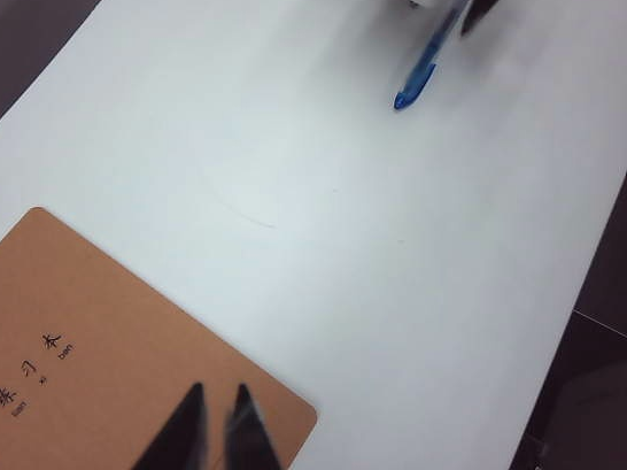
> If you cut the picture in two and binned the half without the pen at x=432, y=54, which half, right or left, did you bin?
Left
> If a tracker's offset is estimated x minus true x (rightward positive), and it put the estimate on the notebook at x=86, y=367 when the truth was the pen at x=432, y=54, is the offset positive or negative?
Negative
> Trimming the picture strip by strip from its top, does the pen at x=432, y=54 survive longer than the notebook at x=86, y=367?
No
